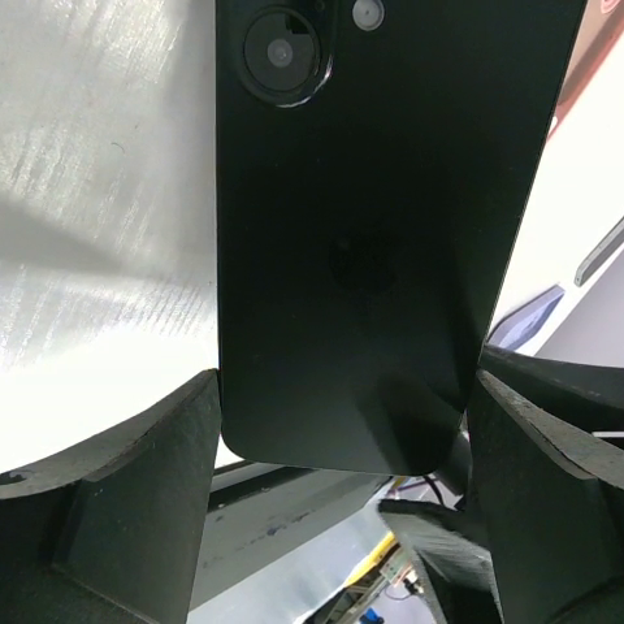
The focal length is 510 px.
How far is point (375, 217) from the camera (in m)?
0.111
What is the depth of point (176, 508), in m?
0.105
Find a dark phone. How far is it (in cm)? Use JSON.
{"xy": [376, 174], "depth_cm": 10.5}
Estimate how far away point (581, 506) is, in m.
0.074
